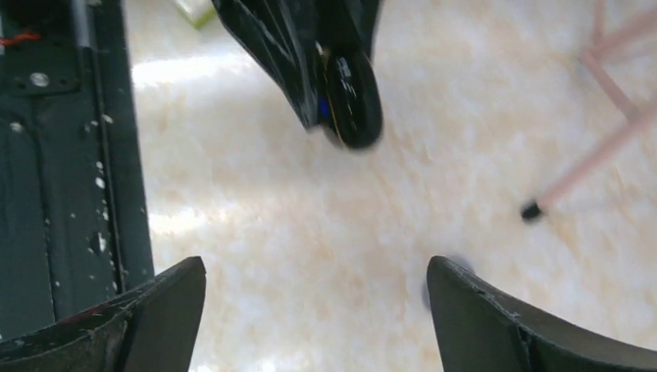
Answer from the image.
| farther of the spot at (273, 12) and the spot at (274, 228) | The spot at (274, 228). |
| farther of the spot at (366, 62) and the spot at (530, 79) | The spot at (530, 79). |
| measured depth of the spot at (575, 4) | 509 millimetres. |
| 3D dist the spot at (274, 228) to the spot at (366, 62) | 275 millimetres. |
